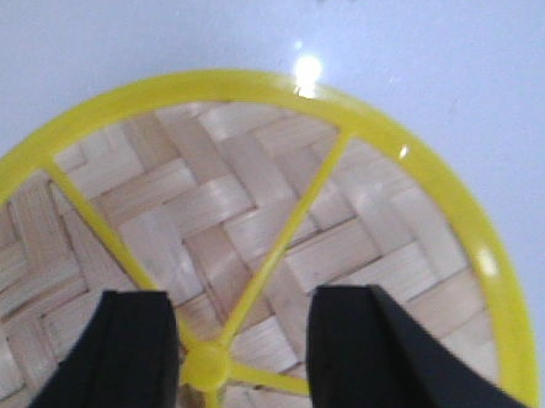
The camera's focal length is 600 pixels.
[request] From pixel (490, 189), how far is pixel (329, 283)? In centimeters, please. No need to be exact.
[reply] 20 centimeters.
[request] I want to know how far pixel (170, 404) is from the camera. In centimeters, please. No need to be exact.
[reply] 9 centimeters.
[request] Quick one: depth of pixel (252, 368)? In centimeters, please. No need to be exact.
[reply] 19 centimeters.
[request] For pixel (27, 65) and pixel (420, 282), how much farther from the camera is the first? In centimeters, please. No need to be exact.
[reply] 16 centimeters.
